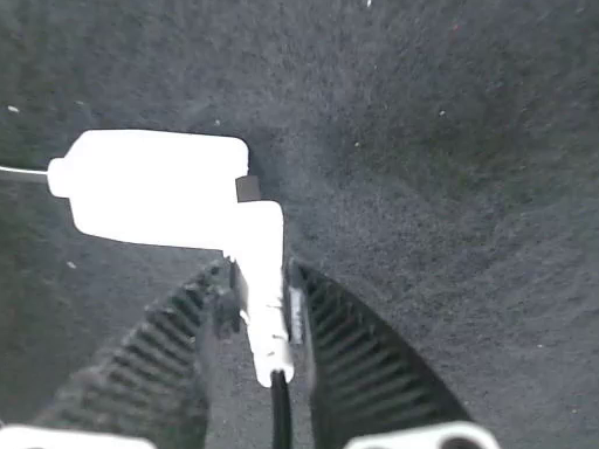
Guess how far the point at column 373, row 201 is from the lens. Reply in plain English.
The depth is 16.7 cm.
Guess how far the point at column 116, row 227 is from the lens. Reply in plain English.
Approximately 15.4 cm.
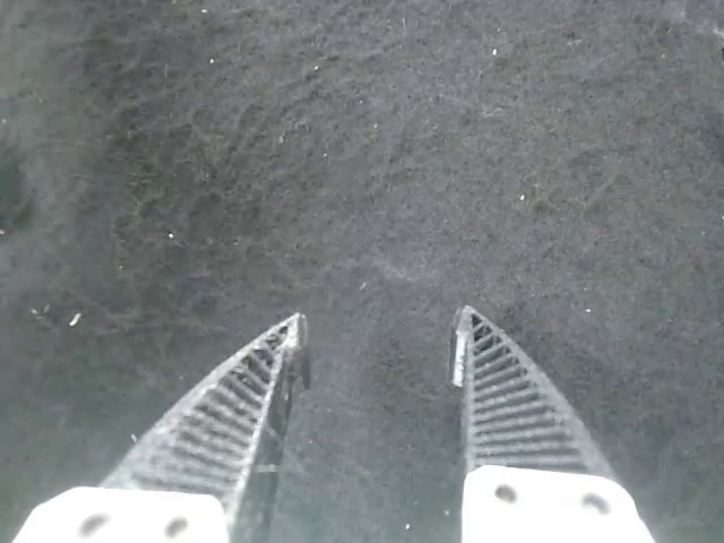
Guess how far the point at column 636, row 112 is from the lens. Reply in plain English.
The depth is 15.2 cm.
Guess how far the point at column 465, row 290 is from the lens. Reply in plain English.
Approximately 14.7 cm.
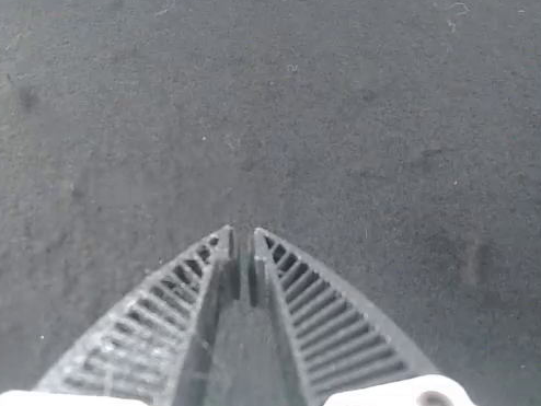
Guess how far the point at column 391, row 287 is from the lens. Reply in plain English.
The depth is 20.6 cm.
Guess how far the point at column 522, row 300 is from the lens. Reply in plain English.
Approximately 19.5 cm.
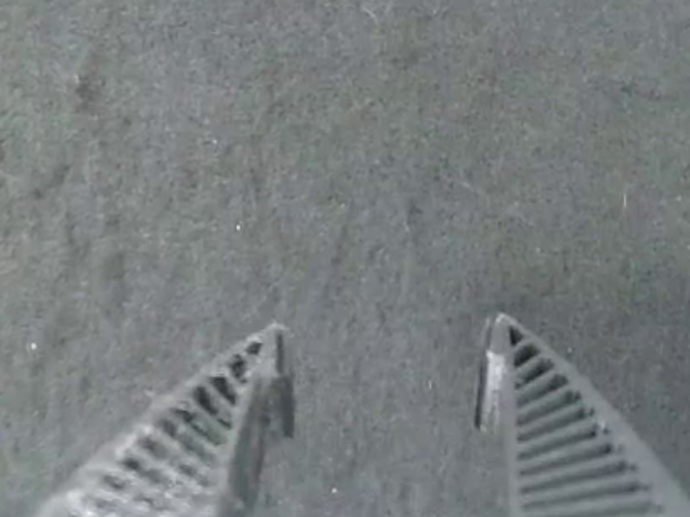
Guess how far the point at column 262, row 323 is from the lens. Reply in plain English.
The depth is 18.5 cm.
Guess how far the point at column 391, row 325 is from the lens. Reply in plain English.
Approximately 17.9 cm.
